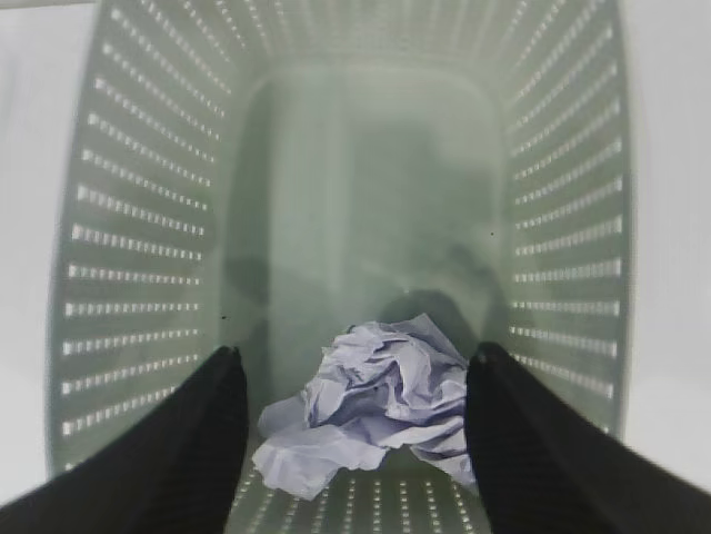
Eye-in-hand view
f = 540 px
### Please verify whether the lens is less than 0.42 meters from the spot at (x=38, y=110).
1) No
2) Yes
2

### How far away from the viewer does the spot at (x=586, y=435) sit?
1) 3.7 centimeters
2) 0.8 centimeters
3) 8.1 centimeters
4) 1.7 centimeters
3

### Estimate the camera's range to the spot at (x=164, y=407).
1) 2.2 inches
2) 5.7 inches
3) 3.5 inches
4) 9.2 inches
3

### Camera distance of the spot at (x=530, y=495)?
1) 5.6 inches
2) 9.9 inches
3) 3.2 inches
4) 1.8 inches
3

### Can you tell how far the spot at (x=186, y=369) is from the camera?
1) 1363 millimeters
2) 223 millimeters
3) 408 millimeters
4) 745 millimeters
2

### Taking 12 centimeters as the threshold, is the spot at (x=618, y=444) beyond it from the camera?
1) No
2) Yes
1

